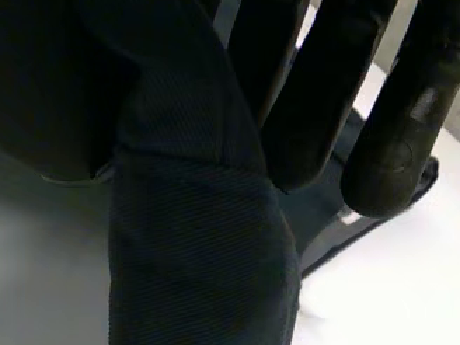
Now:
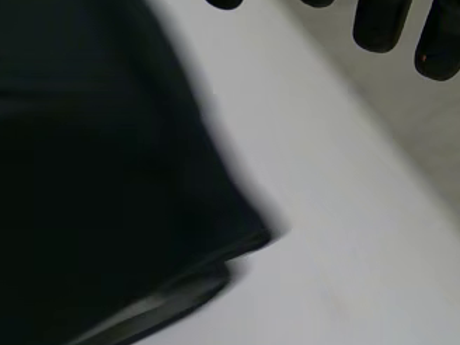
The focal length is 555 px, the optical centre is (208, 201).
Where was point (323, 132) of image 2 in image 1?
out of view
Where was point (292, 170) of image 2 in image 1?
out of view
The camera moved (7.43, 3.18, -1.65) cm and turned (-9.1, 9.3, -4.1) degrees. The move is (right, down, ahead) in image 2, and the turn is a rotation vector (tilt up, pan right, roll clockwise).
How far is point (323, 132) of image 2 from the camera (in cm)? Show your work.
In image 1: out of view, so can't triangulate
Depth ≈ 57.1 cm
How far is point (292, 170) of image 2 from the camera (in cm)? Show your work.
In image 1: out of view, so can't triangulate
Depth ≈ 46.5 cm
